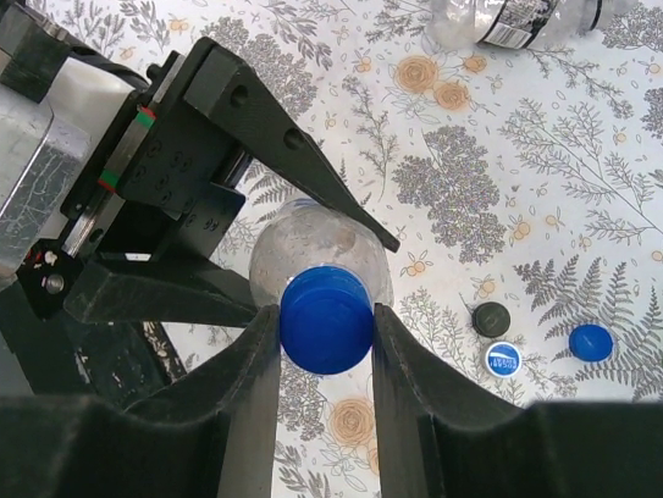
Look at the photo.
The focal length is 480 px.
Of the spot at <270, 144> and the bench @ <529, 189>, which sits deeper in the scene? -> the bench @ <529, 189>
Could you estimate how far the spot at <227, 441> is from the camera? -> about 62mm
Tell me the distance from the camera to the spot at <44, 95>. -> about 109mm
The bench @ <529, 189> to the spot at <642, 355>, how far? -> about 163mm
